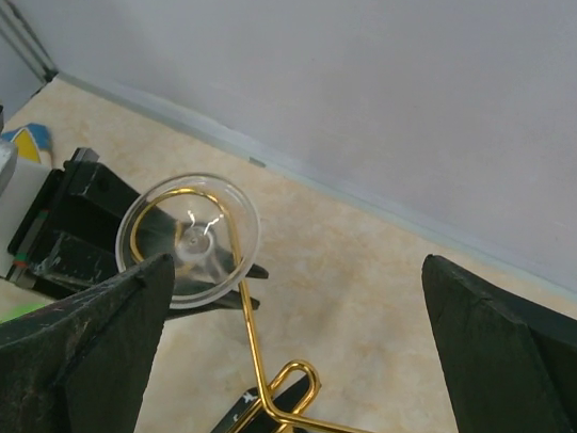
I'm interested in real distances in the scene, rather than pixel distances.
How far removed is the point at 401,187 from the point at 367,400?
0.806 feet

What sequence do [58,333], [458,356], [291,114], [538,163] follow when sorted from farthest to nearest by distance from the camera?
[291,114]
[538,163]
[458,356]
[58,333]

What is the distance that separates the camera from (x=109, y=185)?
0.230 m

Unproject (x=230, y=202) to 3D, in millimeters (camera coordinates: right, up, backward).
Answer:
(-34, 9, -248)

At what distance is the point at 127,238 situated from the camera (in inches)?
9.12

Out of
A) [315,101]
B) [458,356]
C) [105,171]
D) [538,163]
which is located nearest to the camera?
[458,356]

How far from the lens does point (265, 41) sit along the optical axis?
1.423 feet

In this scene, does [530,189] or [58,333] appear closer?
[58,333]

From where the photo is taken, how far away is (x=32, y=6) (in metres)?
0.651

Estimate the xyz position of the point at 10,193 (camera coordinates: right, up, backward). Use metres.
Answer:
(-0.144, 0.012, -0.221)

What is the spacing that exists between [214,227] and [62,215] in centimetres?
7.9

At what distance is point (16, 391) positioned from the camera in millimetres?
71

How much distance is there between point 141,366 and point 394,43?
1.065 feet

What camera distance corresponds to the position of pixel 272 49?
43.8cm

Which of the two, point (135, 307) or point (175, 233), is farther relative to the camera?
point (175, 233)

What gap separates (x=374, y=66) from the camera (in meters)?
0.381

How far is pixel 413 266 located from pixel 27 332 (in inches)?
18.25

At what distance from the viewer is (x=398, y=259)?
1.656ft

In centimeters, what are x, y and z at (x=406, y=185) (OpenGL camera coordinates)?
(14.3, 3.8, -49.7)

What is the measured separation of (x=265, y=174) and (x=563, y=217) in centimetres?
36.3

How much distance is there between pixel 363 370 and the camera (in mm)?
451

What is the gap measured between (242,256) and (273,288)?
0.270m
